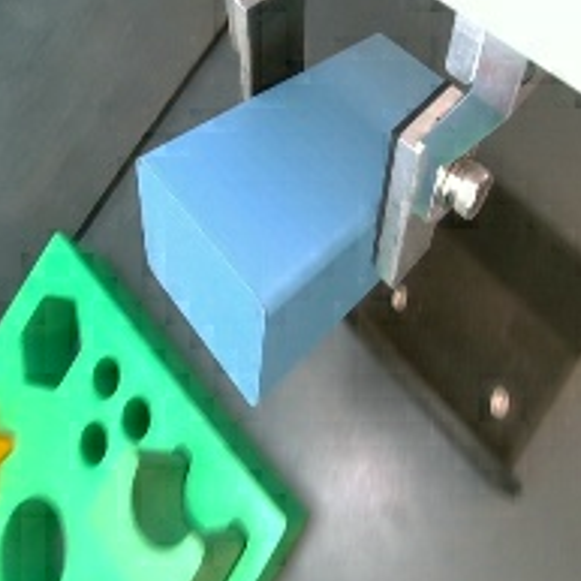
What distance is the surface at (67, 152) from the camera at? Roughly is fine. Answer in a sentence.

It's roughly 0.38 m from the lens.

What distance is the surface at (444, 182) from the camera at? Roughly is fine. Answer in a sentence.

It's roughly 0.12 m from the lens.

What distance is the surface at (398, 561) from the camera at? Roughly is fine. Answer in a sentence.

It's roughly 0.28 m from the lens.

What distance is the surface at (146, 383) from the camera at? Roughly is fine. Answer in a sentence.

It's roughly 0.30 m from the lens.

